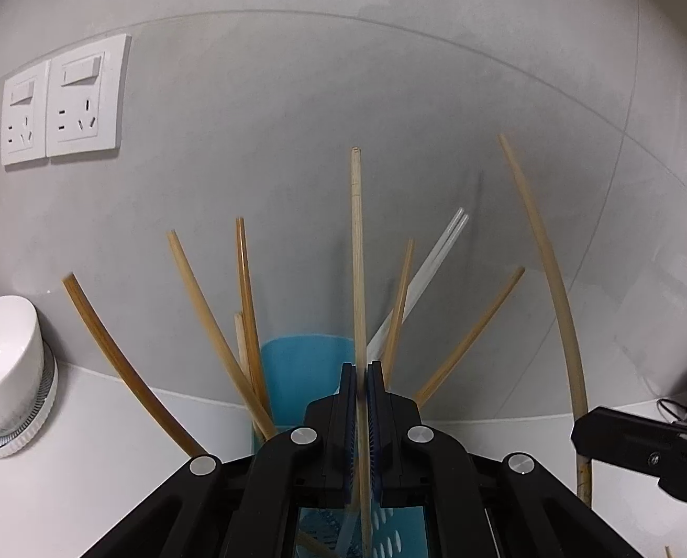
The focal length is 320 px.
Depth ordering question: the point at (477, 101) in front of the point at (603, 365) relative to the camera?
yep
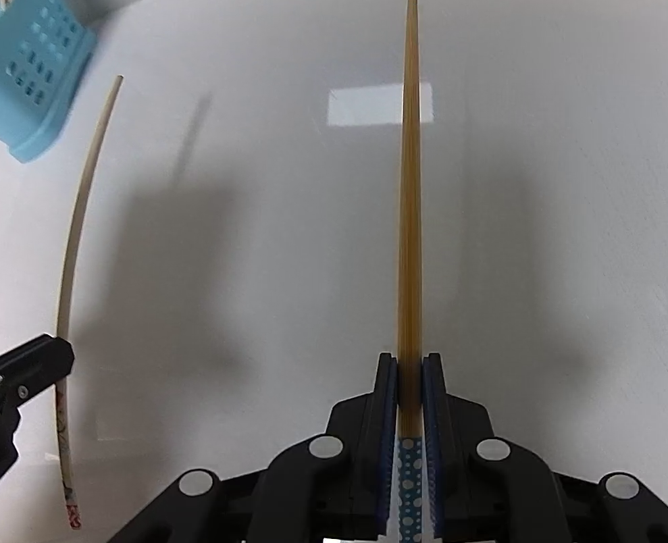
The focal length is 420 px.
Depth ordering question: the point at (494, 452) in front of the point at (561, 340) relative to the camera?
yep
